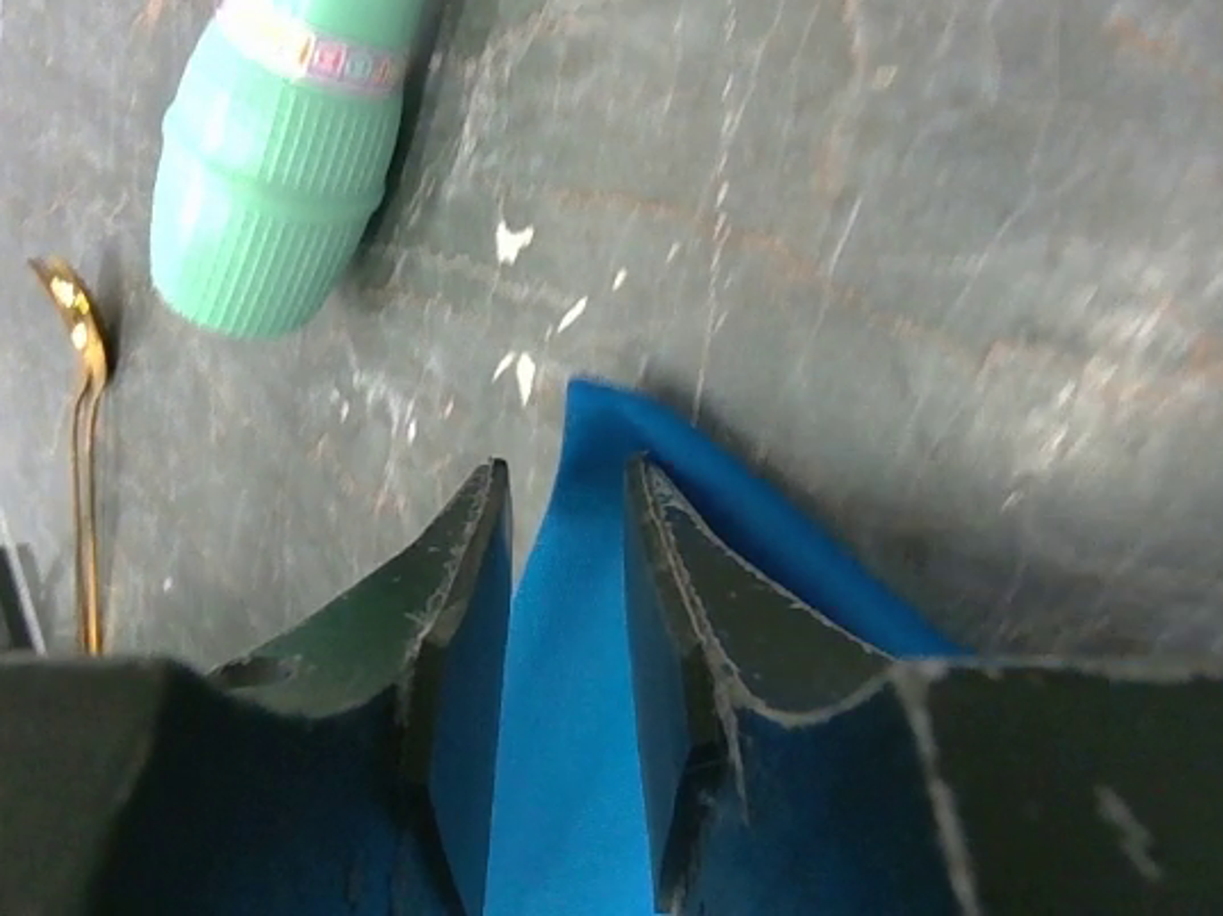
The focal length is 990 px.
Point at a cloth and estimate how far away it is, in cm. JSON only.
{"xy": [565, 823], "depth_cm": 16.3}
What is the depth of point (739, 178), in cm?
14.0
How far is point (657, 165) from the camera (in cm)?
15.3
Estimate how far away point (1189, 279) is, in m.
0.10
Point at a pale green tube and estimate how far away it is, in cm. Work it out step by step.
Pixel: (278, 128)
Edges: (203, 34), (400, 91)
Size in the image = √((400 − 203)² + (91 − 34)²) = 205 px
Actual size ≈ 3.8 cm
Distance from the camera = focal length × actual size / size in the image = 990 × 3.8 / 205 = 18.4 cm
